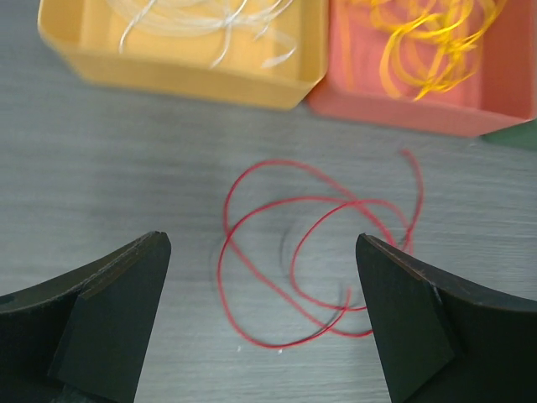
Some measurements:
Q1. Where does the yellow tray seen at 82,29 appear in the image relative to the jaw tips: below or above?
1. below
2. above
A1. 2

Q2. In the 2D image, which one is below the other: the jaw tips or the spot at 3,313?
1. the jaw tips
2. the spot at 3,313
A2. 2

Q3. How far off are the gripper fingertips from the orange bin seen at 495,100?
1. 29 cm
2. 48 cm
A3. 1

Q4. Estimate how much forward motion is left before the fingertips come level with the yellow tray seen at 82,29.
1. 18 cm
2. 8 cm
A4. 1

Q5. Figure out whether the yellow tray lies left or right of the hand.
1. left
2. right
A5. 1

